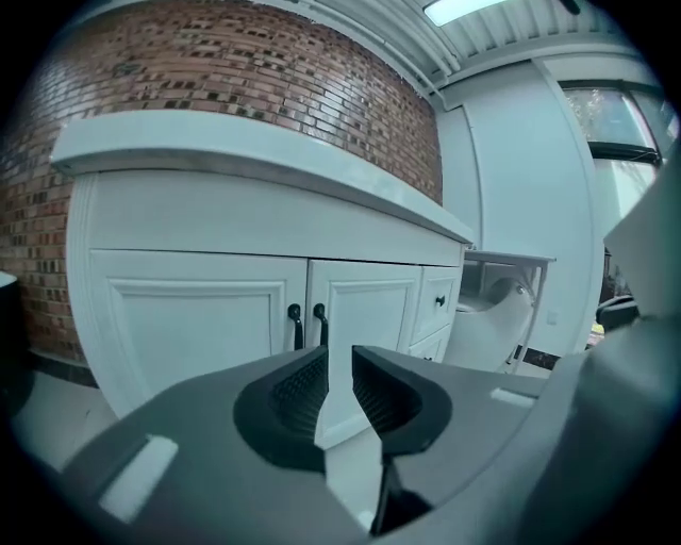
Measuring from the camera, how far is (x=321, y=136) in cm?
64.7

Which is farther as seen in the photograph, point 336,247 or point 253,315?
point 336,247

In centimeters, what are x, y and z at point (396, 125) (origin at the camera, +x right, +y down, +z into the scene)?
(41.9, -108.7, 91.8)

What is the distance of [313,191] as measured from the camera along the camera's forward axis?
0.658ft

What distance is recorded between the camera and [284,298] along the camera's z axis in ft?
0.673

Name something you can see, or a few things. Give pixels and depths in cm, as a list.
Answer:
- handles (297, 313): 21.4 cm

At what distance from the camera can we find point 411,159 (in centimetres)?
104.2

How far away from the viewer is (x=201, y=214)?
0.136 meters

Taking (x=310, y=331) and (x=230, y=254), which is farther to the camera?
(x=310, y=331)

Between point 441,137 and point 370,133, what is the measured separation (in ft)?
3.829

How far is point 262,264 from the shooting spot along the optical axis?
0.183 meters

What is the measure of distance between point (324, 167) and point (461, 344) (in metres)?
1.085

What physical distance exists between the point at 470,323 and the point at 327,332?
915 mm

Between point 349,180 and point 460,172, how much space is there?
1.717 m

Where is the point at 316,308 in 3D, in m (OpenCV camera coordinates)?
(-0.034, 0.055, 0.230)

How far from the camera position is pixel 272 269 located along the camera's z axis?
0.628ft

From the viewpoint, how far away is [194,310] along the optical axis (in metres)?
0.145

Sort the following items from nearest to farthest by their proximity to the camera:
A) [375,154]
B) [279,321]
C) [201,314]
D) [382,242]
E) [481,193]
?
[201,314] < [279,321] < [382,242] < [375,154] < [481,193]
